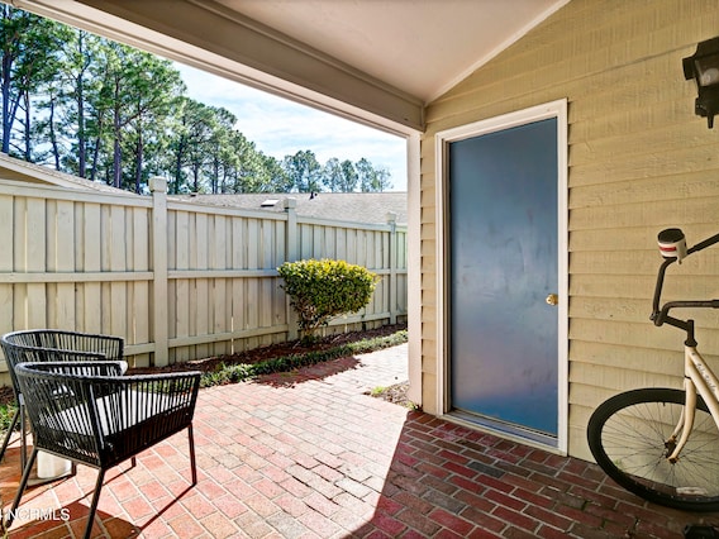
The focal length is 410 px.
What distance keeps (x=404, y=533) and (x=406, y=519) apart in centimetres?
11

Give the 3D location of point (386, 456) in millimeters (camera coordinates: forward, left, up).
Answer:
(2710, -178, -1229)

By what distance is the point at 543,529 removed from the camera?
197 cm

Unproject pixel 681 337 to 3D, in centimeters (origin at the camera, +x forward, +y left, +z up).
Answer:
(225, -177, -37)

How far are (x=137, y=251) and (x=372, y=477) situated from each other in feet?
11.6

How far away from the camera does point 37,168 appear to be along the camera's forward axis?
253 inches

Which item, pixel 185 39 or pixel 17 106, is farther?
pixel 17 106

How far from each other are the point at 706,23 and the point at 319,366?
4.41 m

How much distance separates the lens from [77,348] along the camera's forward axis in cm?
306

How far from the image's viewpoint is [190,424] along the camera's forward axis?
2340 mm

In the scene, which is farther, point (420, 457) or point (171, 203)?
point (171, 203)

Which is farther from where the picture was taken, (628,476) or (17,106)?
(17,106)

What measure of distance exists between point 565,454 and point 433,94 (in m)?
2.80

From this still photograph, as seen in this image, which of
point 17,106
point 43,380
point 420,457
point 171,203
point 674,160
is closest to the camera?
point 43,380

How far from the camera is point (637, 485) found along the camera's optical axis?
7.26 ft

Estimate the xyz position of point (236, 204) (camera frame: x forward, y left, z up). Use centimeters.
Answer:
(1424, 426, 225)

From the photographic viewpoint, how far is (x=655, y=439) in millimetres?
2361

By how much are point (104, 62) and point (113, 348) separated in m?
18.9

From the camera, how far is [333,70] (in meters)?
2.76

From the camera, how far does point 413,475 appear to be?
2.47m

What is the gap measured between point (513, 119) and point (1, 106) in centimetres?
1975

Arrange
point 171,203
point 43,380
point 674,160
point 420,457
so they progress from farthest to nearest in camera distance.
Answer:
point 171,203
point 420,457
point 674,160
point 43,380

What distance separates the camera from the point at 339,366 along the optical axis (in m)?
4.99
